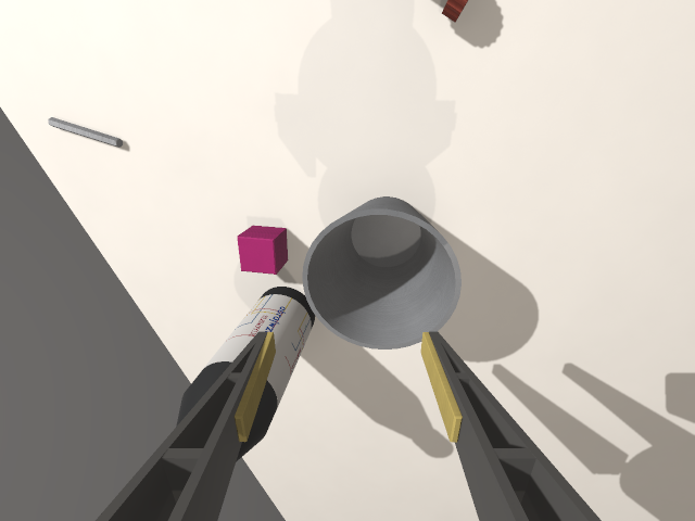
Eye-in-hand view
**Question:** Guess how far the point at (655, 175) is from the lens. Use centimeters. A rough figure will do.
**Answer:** 21 centimeters.

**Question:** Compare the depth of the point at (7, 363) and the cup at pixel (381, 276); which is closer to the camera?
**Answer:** The cup at pixel (381, 276).

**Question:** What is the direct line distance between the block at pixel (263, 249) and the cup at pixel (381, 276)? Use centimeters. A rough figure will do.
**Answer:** 10 centimeters.

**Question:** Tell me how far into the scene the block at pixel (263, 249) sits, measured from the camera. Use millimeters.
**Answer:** 245 millimeters.

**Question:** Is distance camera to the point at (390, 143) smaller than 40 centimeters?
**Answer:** Yes.

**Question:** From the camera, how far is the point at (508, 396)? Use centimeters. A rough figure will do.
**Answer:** 30 centimeters.

